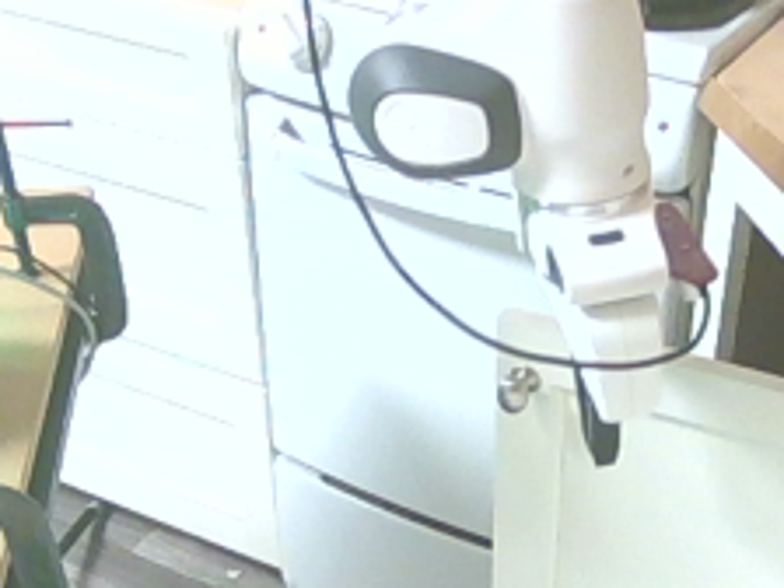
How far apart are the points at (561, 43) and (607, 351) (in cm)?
17.7
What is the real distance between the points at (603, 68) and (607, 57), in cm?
0.6
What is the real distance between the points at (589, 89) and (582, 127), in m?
0.02
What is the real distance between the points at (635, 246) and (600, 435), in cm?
18.2
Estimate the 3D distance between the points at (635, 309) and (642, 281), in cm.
1.9
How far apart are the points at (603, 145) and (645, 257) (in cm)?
6.9
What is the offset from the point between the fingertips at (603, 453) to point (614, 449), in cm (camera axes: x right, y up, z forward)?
0.7, 0.2, -1.3
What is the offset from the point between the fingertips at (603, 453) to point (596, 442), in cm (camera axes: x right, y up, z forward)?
-0.6, 0.7, -2.2
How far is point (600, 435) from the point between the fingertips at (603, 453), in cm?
2.9
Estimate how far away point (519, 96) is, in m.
0.78
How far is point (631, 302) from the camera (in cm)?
81.2
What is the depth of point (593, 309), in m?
0.81
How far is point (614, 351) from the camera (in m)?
0.81
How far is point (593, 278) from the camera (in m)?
0.80
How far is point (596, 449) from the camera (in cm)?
96.2
